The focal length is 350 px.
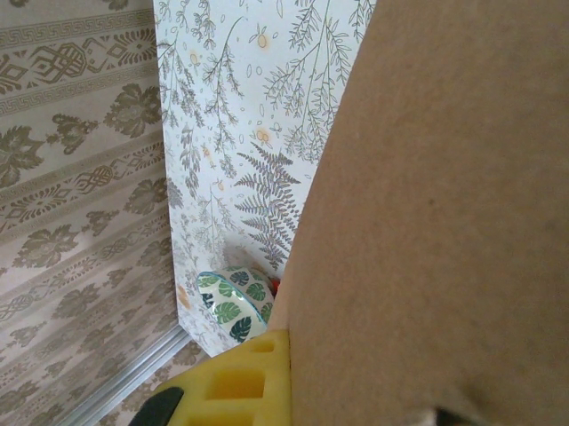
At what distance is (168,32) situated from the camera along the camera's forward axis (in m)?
0.318

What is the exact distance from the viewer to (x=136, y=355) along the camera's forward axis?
0.789 m

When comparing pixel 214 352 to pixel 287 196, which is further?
pixel 214 352

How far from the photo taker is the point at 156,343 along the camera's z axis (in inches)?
32.43

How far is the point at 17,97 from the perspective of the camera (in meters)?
0.290

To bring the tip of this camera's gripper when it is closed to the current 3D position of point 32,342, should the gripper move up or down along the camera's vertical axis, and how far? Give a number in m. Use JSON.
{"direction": "down", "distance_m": 0.150}

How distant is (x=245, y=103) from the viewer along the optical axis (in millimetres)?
299

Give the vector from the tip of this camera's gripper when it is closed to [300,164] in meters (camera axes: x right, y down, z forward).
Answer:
(0.010, -0.076, 0.201)

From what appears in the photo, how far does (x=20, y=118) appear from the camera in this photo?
0.991 feet

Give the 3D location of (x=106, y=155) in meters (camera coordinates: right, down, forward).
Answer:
(-0.207, -0.065, 0.395)

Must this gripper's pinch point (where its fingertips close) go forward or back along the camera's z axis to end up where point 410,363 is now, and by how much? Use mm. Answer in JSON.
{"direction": "back", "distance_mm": 44}

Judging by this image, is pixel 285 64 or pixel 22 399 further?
pixel 22 399

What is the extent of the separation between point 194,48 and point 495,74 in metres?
0.310

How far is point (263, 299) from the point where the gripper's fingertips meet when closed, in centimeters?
29.9

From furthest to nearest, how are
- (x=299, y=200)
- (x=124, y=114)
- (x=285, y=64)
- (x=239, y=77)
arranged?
1. (x=124, y=114)
2. (x=299, y=200)
3. (x=239, y=77)
4. (x=285, y=64)

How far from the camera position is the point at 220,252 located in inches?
18.86

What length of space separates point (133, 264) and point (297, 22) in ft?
1.563

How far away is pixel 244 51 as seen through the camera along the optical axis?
10.68 inches

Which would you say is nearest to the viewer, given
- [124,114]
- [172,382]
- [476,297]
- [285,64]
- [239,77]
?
[476,297]

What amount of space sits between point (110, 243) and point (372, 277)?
19.99 inches

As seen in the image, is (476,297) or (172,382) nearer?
(476,297)

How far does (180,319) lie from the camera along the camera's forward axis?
2.568ft

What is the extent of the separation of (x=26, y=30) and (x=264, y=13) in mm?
189

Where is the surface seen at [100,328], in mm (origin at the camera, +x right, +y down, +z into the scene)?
(-329, 205, 605)

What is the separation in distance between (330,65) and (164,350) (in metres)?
0.805

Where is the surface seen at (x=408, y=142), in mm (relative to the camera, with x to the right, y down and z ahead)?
(22, -13, 62)

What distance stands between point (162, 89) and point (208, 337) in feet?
1.728
